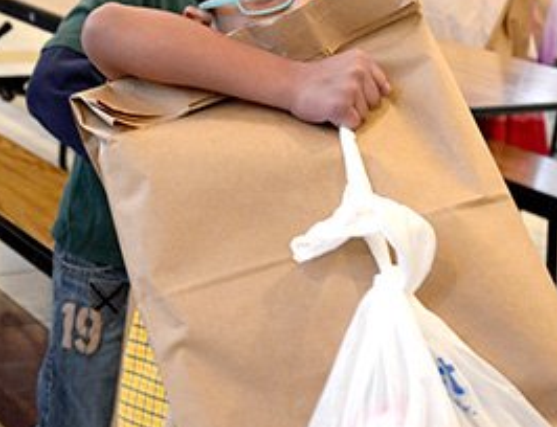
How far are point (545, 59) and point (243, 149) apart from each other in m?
2.97

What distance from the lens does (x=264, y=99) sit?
0.91 metres

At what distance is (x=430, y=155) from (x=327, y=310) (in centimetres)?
15

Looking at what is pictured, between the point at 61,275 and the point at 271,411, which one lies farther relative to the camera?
the point at 61,275

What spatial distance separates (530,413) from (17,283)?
8.96 feet

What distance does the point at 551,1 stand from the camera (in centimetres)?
365

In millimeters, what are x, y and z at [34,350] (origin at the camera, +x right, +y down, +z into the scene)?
(-604, 340, 2995)

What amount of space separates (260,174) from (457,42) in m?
2.36

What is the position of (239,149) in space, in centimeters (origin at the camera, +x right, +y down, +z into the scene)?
(-3, -5, 90)

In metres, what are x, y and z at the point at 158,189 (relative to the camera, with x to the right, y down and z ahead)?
(-0.09, -0.02, 0.89)

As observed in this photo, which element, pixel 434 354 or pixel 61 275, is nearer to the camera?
pixel 434 354

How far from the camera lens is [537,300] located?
0.91 metres

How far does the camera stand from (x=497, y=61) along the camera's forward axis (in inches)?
120

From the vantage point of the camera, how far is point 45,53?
54.7 inches

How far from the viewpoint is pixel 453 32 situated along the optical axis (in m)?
3.15

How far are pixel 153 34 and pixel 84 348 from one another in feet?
2.48

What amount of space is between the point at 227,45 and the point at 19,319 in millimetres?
2365

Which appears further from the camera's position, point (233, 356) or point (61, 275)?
point (61, 275)

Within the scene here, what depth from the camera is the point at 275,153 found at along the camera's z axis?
901 millimetres

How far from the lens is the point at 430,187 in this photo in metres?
0.90

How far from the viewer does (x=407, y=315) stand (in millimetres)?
827
